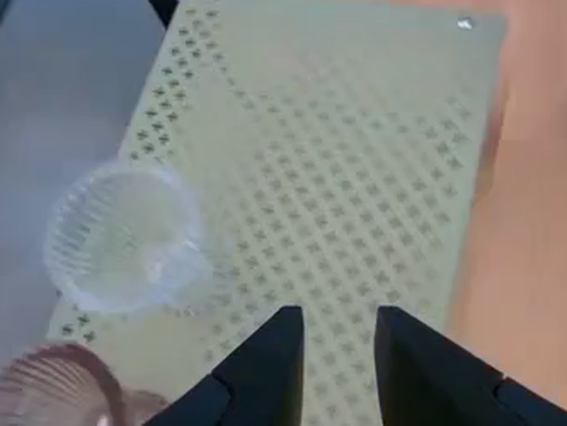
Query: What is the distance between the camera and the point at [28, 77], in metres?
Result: 1.692 metres
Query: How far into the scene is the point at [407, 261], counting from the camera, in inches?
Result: 11.7 inches
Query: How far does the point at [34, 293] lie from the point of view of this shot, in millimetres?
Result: 1395 millimetres
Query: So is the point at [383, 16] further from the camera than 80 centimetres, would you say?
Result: No
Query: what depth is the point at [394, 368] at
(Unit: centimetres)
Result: 8.9 centimetres
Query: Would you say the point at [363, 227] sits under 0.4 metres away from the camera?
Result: Yes
